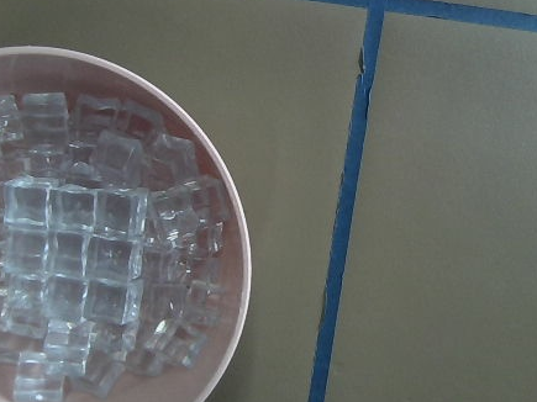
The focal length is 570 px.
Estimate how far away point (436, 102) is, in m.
0.350
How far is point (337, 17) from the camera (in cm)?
34.8
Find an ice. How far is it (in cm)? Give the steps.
Position in the image: (40, 379)
Opposite edges: (16, 377), (63, 377)
Apparent span = 63 - 16 = 47 px
True span ≈ 2.5 cm
Distance = focal length * true span / apparent span = 570 * 2.5 / 47 = 30.3 cm
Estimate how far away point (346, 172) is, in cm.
35.4
